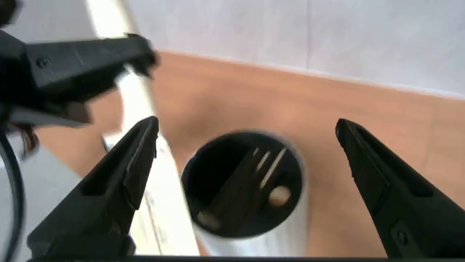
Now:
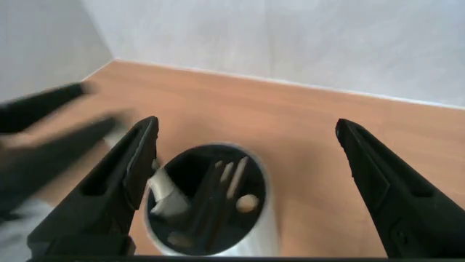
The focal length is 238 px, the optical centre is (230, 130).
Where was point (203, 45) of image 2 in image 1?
[237, 34]
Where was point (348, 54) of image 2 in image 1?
[396, 45]
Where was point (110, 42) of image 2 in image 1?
[143, 30]
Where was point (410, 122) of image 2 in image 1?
[464, 120]
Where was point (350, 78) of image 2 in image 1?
[395, 71]
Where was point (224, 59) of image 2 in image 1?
[257, 48]
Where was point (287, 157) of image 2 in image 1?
[323, 151]
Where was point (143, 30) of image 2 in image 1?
[177, 18]
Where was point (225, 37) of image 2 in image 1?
[261, 25]
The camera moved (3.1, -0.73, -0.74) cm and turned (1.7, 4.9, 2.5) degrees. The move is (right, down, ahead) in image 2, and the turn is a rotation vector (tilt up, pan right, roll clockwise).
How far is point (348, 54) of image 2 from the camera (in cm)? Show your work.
Same point in image 1: (396, 45)
Lens distortion: small
With the camera's turn undone = (396, 45) rotated by (-1.7, -4.9, -2.5) degrees = (363, 51)
Shift in x = 363 − 348 = 15 px
Pixels from centre = 363 − 230 = 133 px
Depth = (focal length × move right − pixels from centre × move ahead) ÷ shift = (238 × 3.1 − 133 × (-0.74)) ÷ 15 = (737.8 − (-98.42)) ÷ 15 = 836.22 ÷ 15 = 55.7 cm
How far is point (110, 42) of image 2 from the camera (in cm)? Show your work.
Same point in image 1: (143, 30)
Lens distortion: small
With the camera's turn undone = (143, 30) rotated by (-1.7, -4.9, -2.5) degrees = (116, 39)
Shift in x = 116 − 110 = 6 px, too small to triangulate
Depth ≈ 100.4 cm
